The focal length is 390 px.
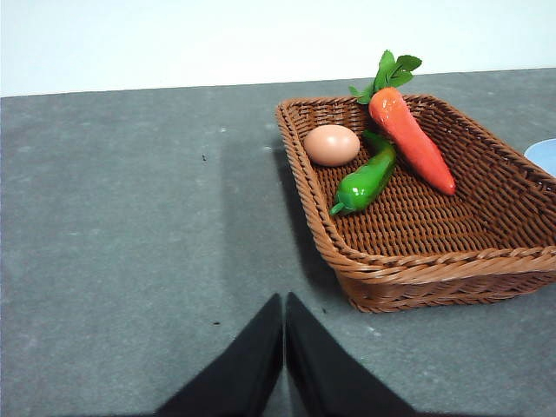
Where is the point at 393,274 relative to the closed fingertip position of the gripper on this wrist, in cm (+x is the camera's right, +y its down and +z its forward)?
(5.8, 0.6, 9.3)

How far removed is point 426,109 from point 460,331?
0.286m

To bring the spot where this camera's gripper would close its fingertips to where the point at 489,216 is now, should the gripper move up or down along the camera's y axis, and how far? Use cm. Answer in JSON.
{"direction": "up", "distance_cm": 2.3}

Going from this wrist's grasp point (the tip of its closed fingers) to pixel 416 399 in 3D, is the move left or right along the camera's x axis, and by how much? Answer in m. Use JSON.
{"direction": "right", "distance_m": 0.074}

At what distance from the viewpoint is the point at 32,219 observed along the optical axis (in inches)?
14.43

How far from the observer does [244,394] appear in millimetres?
71

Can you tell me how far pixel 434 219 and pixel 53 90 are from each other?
2.105ft

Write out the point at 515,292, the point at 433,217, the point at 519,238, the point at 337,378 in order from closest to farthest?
the point at 337,378, the point at 515,292, the point at 519,238, the point at 433,217

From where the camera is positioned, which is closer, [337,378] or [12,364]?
[337,378]

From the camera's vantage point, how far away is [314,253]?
0.329 m

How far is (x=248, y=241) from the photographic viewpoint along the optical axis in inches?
13.49

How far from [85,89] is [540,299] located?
0.703 metres

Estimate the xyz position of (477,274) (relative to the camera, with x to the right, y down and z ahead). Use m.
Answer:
(0.108, 0.036, 0.221)

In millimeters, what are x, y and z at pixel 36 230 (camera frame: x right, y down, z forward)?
(-221, 19, 352)

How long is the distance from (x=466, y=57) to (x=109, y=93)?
673 mm

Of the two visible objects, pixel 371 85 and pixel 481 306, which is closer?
pixel 481 306

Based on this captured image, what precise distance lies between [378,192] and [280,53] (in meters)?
0.448

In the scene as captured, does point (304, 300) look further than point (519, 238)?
No

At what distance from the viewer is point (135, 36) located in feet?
2.110

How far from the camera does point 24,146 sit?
0.496 m

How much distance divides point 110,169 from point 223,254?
0.205 metres

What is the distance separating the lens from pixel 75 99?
2.109 ft

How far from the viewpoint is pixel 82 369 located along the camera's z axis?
0.238 m

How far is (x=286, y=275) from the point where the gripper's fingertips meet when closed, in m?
0.184

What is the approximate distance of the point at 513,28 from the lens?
76.8 centimetres

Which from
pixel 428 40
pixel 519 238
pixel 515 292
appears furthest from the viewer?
pixel 428 40

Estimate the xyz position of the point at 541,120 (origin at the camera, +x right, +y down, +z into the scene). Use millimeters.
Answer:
(379, -131, 584)
